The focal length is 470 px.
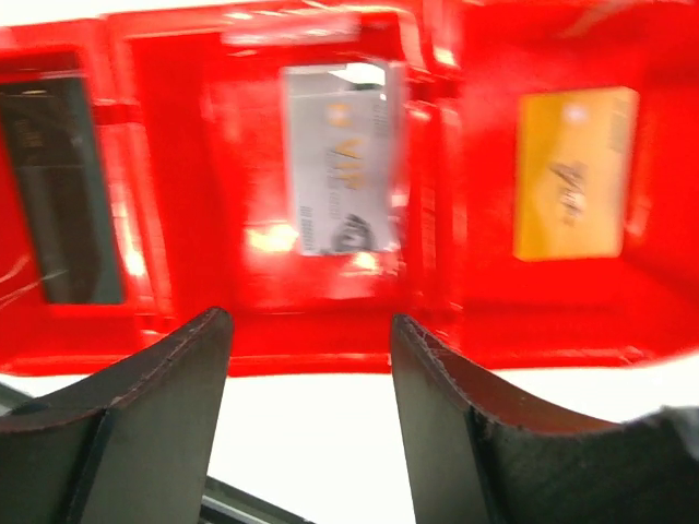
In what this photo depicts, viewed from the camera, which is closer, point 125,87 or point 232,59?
point 125,87

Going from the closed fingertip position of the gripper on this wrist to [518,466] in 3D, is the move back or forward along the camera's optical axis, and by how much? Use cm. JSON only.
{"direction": "back", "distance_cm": 9.7}

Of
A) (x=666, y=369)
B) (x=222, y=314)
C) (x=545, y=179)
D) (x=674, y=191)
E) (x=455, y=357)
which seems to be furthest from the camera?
(x=666, y=369)

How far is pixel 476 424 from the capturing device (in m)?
0.07

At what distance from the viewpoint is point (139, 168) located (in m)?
0.18

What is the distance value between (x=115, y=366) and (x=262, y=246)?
18.0 cm

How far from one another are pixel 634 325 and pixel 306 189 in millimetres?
184

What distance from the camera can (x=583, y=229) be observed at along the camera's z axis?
0.26 m

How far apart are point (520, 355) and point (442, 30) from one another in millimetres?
155

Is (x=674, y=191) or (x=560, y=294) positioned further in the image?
(x=560, y=294)

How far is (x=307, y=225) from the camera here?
0.869ft

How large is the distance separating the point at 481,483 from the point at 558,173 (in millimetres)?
224

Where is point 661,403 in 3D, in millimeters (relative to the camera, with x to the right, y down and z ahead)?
(190, 86, 295)

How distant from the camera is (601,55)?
23.5cm

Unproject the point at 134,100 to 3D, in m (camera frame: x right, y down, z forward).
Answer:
(-0.082, -0.061, 0.176)

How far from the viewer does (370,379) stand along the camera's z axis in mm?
300

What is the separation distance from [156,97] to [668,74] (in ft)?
0.73

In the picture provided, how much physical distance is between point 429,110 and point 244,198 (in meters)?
0.13

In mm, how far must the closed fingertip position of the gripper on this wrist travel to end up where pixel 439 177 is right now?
75

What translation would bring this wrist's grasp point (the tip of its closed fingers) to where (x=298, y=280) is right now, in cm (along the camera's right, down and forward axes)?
(-1.7, -0.8, 12.8)

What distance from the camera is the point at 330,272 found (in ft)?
0.90

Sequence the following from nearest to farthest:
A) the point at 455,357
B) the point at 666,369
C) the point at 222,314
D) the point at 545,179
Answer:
the point at 455,357, the point at 222,314, the point at 545,179, the point at 666,369

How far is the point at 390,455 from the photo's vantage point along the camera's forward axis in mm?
317

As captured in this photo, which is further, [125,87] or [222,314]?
[125,87]

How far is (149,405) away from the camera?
8.2cm

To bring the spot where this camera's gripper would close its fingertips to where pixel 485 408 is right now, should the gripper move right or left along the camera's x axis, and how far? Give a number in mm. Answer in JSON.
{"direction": "right", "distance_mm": 34}

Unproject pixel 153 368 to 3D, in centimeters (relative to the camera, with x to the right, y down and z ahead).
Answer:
(-4.0, 2.1, 9.3)
